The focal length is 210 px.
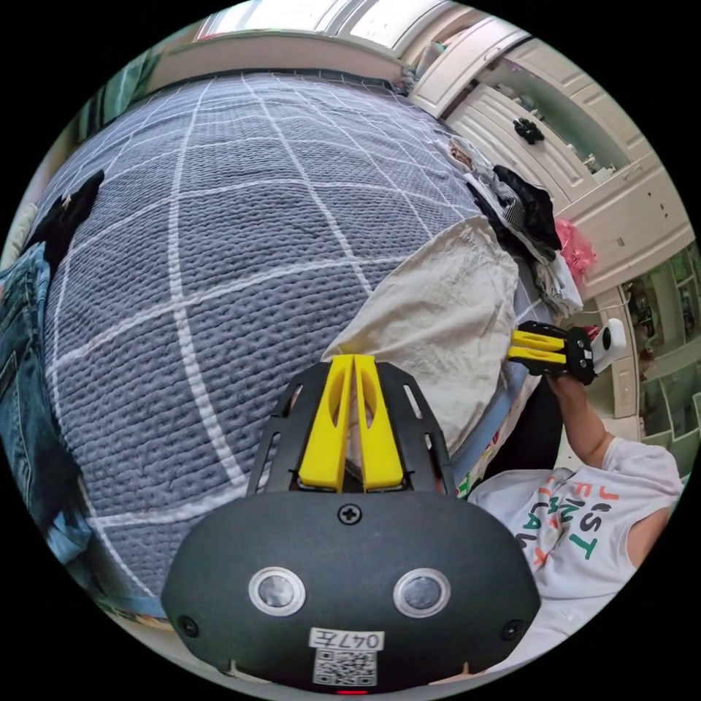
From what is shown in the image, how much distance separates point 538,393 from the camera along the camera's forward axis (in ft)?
1.30

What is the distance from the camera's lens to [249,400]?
0.447ft

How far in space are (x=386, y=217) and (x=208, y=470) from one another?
0.35 metres

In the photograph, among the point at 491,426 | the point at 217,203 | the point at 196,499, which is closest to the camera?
the point at 196,499

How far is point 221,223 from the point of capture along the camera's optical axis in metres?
0.16

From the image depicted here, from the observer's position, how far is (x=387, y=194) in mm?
281

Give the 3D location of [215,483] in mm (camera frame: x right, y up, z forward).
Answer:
(-99, -90, 109)

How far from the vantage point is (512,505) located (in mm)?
281

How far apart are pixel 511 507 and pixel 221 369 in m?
0.54

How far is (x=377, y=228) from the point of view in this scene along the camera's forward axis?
0.25 meters

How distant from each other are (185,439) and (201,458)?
1.8 centimetres

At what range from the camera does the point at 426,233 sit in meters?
0.29

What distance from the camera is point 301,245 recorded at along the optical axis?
0.19 m

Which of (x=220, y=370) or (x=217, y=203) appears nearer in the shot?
(x=220, y=370)

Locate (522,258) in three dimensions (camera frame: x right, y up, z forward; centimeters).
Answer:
(56.3, 32.7, 50.6)

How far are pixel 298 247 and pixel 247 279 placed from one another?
2.48 inches

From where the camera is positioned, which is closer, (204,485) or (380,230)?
(204,485)

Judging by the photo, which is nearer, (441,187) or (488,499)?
(488,499)

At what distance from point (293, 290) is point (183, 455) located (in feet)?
0.52

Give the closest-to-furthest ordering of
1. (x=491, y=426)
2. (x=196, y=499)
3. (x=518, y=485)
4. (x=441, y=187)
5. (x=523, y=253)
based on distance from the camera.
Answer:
(x=196, y=499), (x=491, y=426), (x=518, y=485), (x=441, y=187), (x=523, y=253)

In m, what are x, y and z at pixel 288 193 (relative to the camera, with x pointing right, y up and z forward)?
(-0.082, 0.203, 0.201)

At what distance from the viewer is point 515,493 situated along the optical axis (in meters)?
0.30

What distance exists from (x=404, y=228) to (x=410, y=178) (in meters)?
0.21
